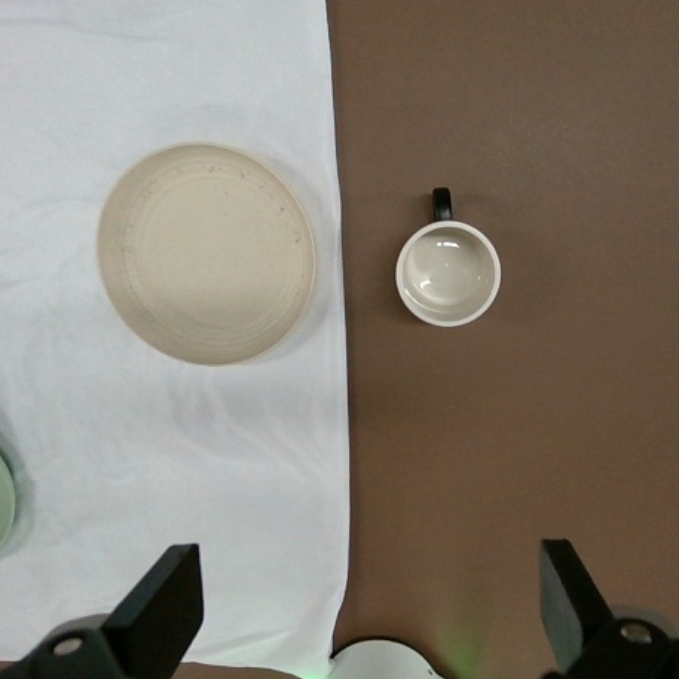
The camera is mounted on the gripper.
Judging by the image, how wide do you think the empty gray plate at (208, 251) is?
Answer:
227 mm
